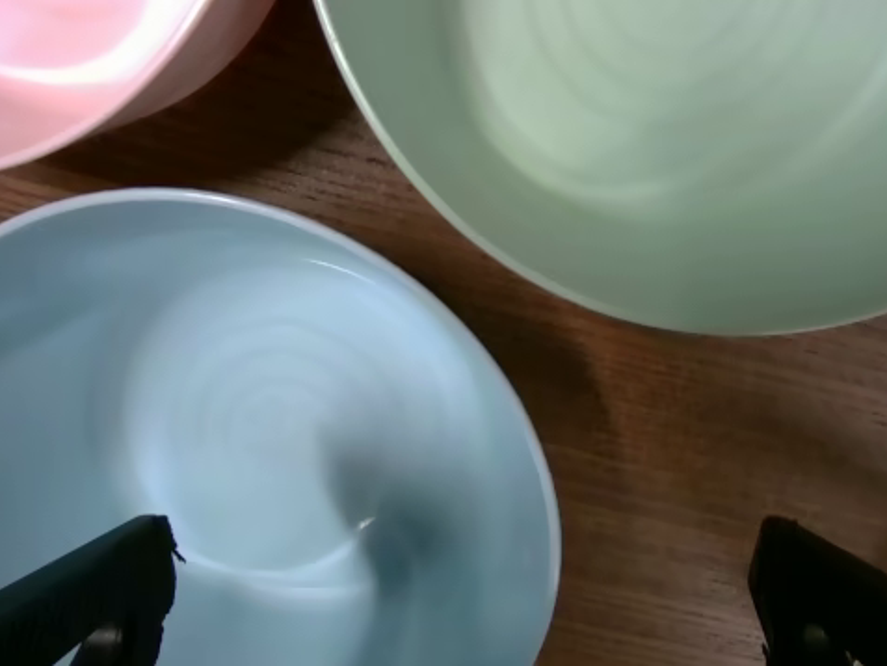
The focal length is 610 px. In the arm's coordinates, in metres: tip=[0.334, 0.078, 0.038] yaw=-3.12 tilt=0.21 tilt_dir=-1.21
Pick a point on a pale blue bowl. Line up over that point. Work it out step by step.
Pale blue bowl: at (186, 445)
Going straight down, the gripper lands at: (475, 435)
Error right in the picture ≈ -0.072 m
Error up in the picture ≈ -0.008 m
Picture right, in the arm's axes = (cos(yaw), sin(yaw)) = (cos(-3.12), sin(-3.12)) = (-1.000, -0.022)
Picture up, in the arm's axes = (-sin(yaw), cos(yaw)) = (0.022, -1.000)
Move = error right × picture right + error up × picture up = -0.072 × (-1.000, -0.022) + (-0.008) × (0.022, -1.000) = (0.072, 0.010) m
Target = tip + move = (0.334, 0.078) + (0.072, 0.010) = (0.406, 0.088) m
Distance to move = √(0.072² + 0.010²) = 0.073 m
Lined up already (within 0.02 m)? 0.073 ≥ 0.02, so no
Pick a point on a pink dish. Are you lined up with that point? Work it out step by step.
Pink dish: at (38, 71)
Going straight down, the gripper lands at: (475, 435)
Error right in the picture ≈ -0.094 m
Error up in the picture ≈ 0.077 m
Picture right, in the arm's axes = (cos(yaw), sin(yaw)) = (cos(-3.12), sin(-3.12)) = (-1.000, -0.022)
Picture up, in the arm's axes = (-sin(yaw), cos(yaw)) = (0.022, -1.000)
Move = error right × picture right + error up × picture up = -0.094 × (-1.000, -0.022) + 0.077 × (0.022, -1.000) = (0.096, -0.075) m
Target = tip + move = (0.334, 0.078) + (0.096, -0.075) = (0.430, 0.003) m
Distance to move = √(0.096² + (-0.075)²) = 0.122 m
Lined up (within 0.02 m)? 0.122 ≥ 0.02, so no
